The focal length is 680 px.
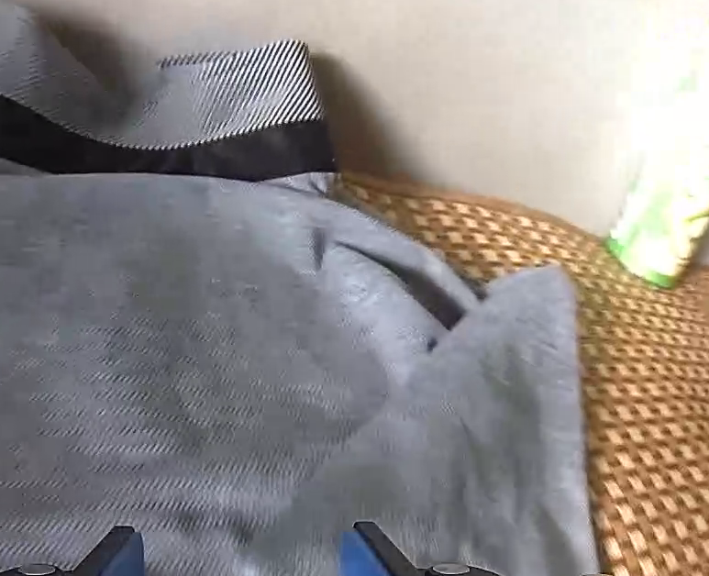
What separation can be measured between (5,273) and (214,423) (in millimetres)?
87

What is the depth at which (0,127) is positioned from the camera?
0.800ft

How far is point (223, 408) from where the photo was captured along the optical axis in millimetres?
210

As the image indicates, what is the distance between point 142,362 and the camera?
0.209m

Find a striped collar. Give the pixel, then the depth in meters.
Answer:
[239,75], 0.298 meters

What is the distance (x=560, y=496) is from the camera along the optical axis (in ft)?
0.823

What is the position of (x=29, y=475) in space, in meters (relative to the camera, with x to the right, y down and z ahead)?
(-0.090, 0.052, 0.169)

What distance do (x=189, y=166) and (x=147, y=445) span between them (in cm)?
13.9

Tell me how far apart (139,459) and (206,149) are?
0.153 metres

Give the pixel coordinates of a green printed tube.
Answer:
(696, 167)

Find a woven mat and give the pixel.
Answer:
[706,470]

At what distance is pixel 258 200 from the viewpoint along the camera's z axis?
0.278 metres

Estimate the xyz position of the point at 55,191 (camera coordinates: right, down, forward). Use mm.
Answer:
(-110, -39, 237)

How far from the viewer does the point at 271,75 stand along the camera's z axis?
0.302 m

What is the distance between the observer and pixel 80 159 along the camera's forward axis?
0.865 ft

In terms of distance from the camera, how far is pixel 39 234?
22.2 cm

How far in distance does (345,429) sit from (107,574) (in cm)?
13.1
